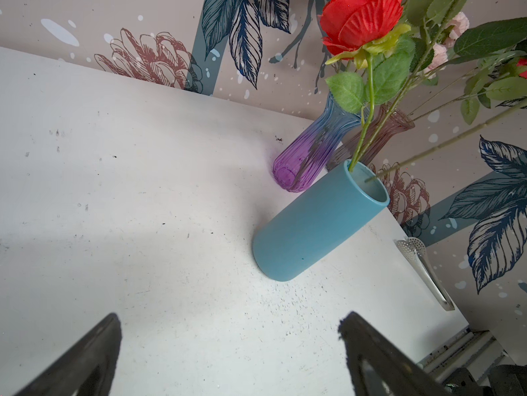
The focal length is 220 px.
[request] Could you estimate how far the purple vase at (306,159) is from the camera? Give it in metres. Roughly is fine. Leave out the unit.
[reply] 0.50
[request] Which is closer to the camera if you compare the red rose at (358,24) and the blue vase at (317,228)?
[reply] red rose
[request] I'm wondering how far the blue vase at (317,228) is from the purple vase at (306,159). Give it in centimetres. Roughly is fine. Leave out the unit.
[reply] 23
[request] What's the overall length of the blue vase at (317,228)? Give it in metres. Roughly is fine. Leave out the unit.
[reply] 0.22
